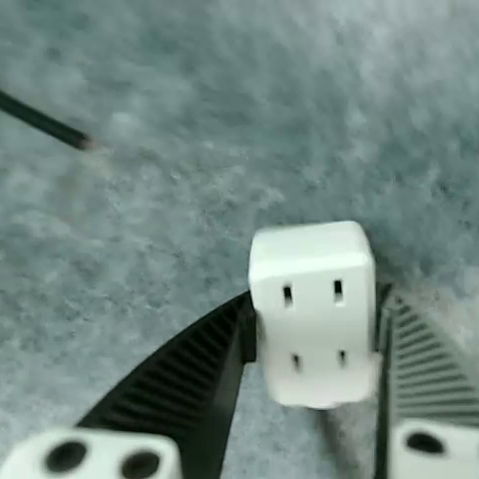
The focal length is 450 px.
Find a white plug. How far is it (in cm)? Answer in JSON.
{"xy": [312, 271], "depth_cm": 10.7}
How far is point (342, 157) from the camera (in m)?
0.108
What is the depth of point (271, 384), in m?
0.125
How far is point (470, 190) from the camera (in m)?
0.111
